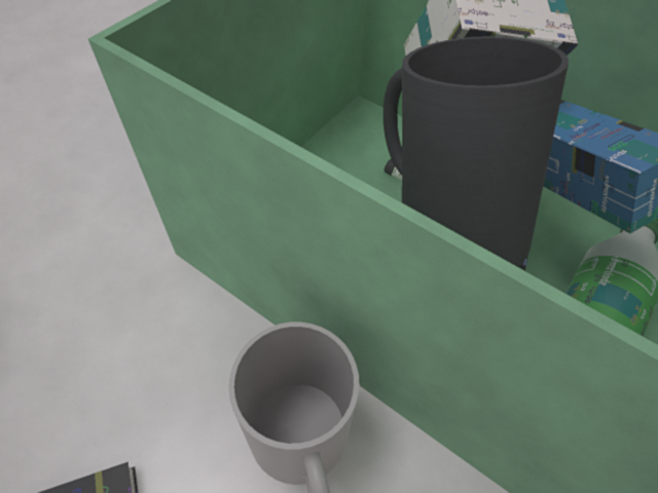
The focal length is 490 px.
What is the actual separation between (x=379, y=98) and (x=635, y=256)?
1.043ft

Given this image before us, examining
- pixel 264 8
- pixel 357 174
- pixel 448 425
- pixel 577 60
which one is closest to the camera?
pixel 448 425

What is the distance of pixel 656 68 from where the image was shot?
381 millimetres

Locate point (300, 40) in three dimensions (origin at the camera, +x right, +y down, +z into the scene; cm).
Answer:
(-2.5, -18.4, 43.8)

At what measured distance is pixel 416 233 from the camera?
21.4 centimetres

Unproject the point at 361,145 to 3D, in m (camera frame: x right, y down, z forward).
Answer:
(0.036, -0.112, 0.545)

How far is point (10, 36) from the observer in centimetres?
64.6

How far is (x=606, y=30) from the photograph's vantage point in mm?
385

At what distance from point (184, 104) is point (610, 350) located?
230 millimetres

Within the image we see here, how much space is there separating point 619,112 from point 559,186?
12.5 centimetres

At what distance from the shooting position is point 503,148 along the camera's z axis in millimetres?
235

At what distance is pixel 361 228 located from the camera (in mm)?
238

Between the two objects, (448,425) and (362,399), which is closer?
(448,425)

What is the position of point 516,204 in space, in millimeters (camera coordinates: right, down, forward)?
(99, -22, 258)

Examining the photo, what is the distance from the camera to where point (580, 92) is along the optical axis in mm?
430

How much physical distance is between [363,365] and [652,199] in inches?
8.55

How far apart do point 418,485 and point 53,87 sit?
0.586m

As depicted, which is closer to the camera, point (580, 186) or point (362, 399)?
point (580, 186)

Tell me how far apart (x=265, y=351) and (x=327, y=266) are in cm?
7.5

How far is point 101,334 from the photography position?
1.350ft

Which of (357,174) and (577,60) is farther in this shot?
(357,174)

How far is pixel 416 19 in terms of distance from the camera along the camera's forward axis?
0.478 metres

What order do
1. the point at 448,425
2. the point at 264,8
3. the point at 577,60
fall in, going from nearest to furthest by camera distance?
the point at 448,425 → the point at 264,8 → the point at 577,60
